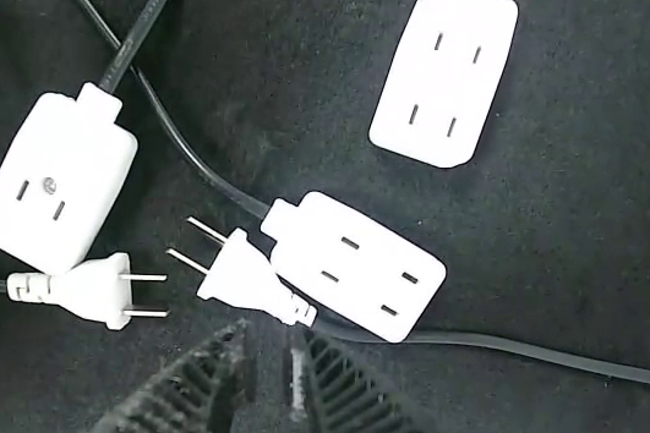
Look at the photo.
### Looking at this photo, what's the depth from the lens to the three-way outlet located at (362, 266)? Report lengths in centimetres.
16.9 centimetres.

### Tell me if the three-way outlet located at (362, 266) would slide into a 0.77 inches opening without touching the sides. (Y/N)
N.

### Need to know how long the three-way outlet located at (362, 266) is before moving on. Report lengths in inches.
2.2 inches.

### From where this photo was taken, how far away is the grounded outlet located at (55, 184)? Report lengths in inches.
6.5 inches.

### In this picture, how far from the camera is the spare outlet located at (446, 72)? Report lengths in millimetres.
160 millimetres.

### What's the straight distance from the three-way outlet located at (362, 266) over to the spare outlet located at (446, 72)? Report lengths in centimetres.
6.1 centimetres.

